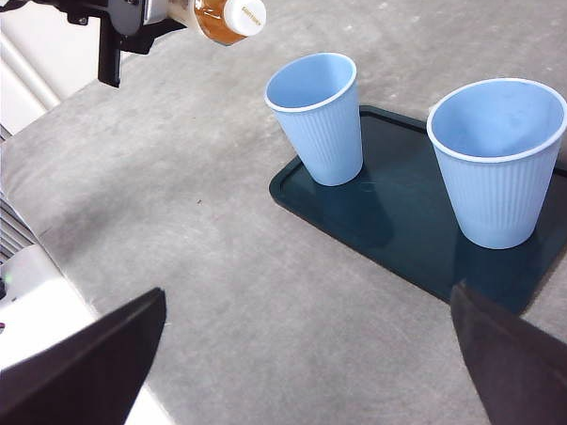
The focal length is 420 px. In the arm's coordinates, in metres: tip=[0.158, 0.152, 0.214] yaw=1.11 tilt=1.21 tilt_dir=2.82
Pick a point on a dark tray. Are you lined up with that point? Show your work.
Dark tray: pixel (414, 257)
Going straight down, the gripper lands: below the picture
Offset right in the picture ≈ 0.027 m
Offset up in the picture ≈ 0.151 m
Picture right, in the arm's axes = (cos(yaw), sin(yaw)) = (cos(1.11), sin(1.11)) = (0.445, 0.896)
Picture up, in the arm's axes = (-sin(yaw), cos(yaw)) = (-0.896, 0.445)
Move = offset right × picture right + offset up × picture up = 0.027 × (0.445, 0.896) + 0.151 × (-0.896, 0.445) = (-0.123, 0.091) m
Target = tip + move = (0.158, 0.152) + (-0.123, 0.091) = (0.035, 0.243) m
Distance to move = √((-0.123)² + 0.091²) = 0.153 m
Lined up (within 0.02 m)? 0.153 ≥ 0.02, so no
